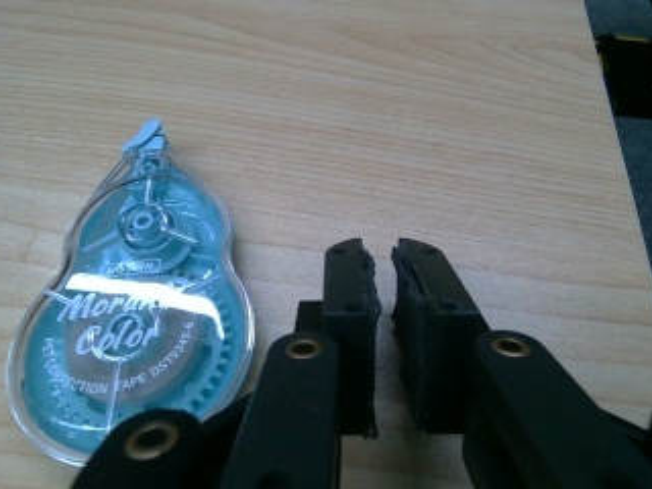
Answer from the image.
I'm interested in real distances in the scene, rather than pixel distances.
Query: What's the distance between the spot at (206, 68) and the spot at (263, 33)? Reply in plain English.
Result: I'd say 0.030 meters.
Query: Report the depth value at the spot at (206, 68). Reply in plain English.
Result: Its depth is about 0.171 meters.
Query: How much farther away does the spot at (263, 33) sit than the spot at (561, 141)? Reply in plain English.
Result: My estimate is 0.035 meters.
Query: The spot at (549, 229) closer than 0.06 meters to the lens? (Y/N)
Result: N
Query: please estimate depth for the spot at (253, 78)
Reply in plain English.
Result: Looks like 0.168 meters.
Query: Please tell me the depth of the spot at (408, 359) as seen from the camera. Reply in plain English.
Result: Its depth is about 0.083 meters.
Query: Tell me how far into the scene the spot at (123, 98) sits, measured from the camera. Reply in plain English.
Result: Approximately 0.163 meters.
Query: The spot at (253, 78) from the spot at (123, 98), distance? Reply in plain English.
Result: approx 0.048 meters
